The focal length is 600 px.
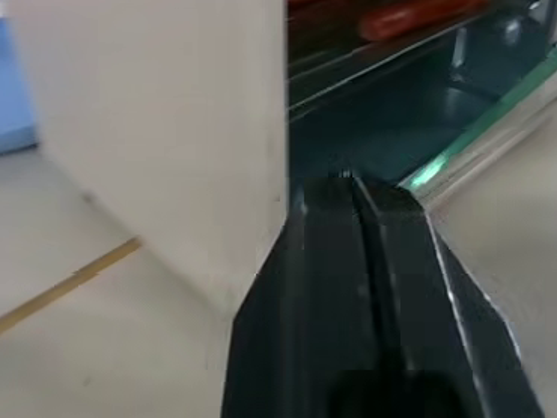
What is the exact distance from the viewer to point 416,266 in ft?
0.22

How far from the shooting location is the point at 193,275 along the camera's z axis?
0.26 meters

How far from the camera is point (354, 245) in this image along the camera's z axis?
0.07 m

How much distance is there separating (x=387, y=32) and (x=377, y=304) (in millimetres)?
280

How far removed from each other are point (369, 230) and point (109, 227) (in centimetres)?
26.0

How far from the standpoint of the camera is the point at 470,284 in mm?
66

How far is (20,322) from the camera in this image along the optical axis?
27.0cm

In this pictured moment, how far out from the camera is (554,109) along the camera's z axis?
14.27 inches

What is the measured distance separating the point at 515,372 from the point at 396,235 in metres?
0.02

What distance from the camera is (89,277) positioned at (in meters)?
0.29

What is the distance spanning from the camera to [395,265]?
0.07m

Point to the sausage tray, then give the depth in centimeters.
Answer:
(402, 17), 31.8 centimeters

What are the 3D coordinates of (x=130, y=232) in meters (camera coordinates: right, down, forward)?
(-0.076, 0.011, 0.309)

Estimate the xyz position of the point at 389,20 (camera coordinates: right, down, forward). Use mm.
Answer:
(61, -104, 314)
